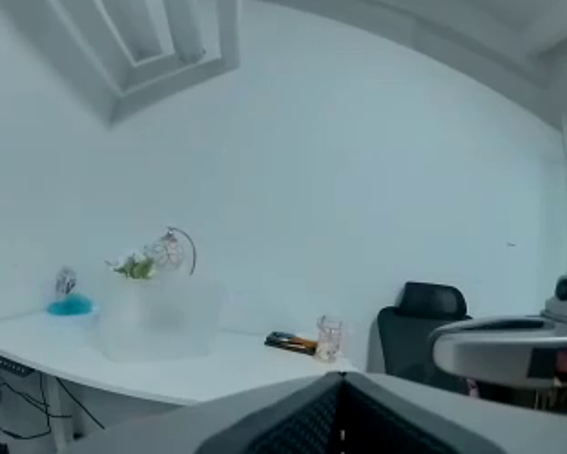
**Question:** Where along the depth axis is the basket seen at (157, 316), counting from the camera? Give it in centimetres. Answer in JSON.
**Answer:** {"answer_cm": 86.2}

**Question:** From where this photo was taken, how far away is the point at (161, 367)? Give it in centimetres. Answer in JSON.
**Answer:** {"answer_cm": 71.3}

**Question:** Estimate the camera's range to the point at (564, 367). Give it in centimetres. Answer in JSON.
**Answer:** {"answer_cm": 9.2}

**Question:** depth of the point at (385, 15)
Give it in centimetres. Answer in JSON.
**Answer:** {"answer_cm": 155.9}

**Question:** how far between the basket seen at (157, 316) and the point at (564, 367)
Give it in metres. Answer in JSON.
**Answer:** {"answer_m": 0.978}

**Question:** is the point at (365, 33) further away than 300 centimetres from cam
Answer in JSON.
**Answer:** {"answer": false}

